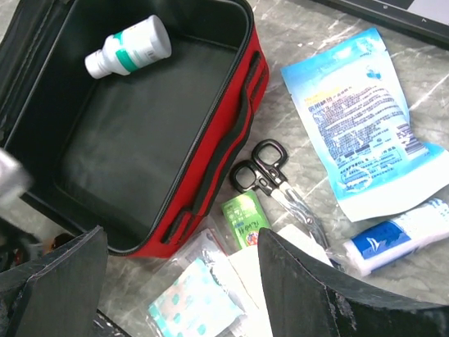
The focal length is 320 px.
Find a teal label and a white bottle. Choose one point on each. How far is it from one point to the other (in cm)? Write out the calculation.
Teal label: at (122, 55), depth ≈ 36.4 cm
White bottle: at (142, 44), depth ≈ 35.4 cm
Difference across the image ≈ 2.5 cm
Depth difference = 36.4 − 35.4 = 1.0 cm
Straight-line distance = √(difference across the image² + depth difference²) = √(2.5² + 1.0²) = 2.7 cm
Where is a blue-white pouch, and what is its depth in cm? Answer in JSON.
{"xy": [384, 172], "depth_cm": 27.0}
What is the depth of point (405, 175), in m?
0.265
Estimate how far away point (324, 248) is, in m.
0.290
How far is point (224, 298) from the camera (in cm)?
30.5
